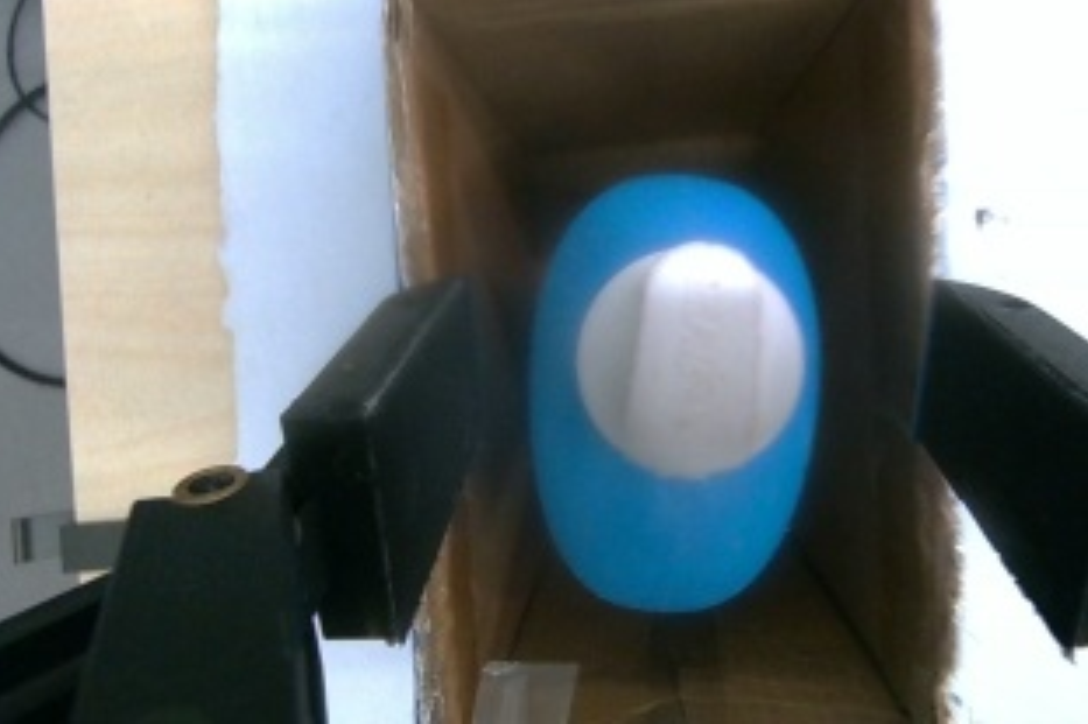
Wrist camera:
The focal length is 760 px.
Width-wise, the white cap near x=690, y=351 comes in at 3.2 centimetres.
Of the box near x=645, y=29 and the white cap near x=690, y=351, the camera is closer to the white cap.
